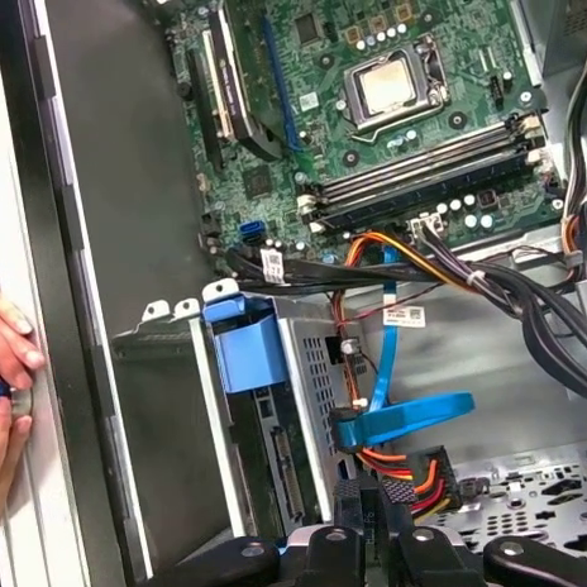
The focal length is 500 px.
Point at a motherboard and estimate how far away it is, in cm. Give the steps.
Location: (346, 117)
Edges: (191, 141), (540, 93)
Size in pixels = sqrt((540 - 191)^2 + (141 - 93)^2) = 352 px
True size: about 25.4 cm
Distance = focal length * true size / size in pixels = 500 * 25.4 / 352 = 36.1 cm
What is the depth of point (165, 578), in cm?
9.7
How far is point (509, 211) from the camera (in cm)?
32.0
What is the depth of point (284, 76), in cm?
37.1
